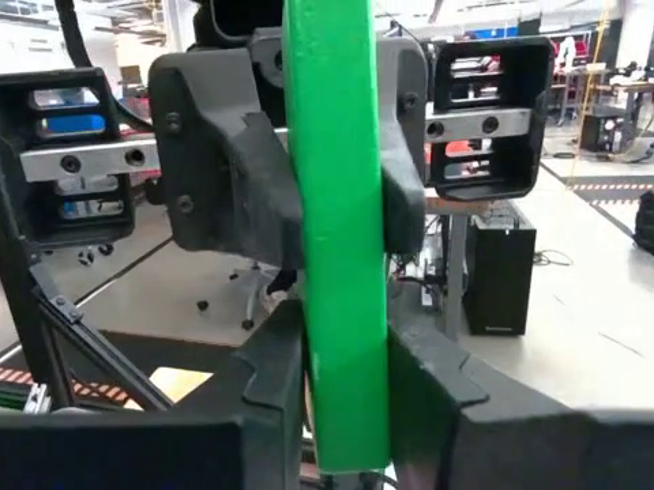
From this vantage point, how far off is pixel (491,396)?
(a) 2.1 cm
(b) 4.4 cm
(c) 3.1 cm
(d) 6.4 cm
(d)
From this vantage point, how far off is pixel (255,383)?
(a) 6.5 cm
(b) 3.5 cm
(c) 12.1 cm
(a)
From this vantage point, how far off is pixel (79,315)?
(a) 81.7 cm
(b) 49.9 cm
(b)
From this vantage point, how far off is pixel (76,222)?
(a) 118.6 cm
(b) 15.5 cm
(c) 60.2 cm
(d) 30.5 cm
(b)
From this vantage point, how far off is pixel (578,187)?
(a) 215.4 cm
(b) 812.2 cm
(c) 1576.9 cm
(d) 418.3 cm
(d)
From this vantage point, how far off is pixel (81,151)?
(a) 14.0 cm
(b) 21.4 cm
(a)
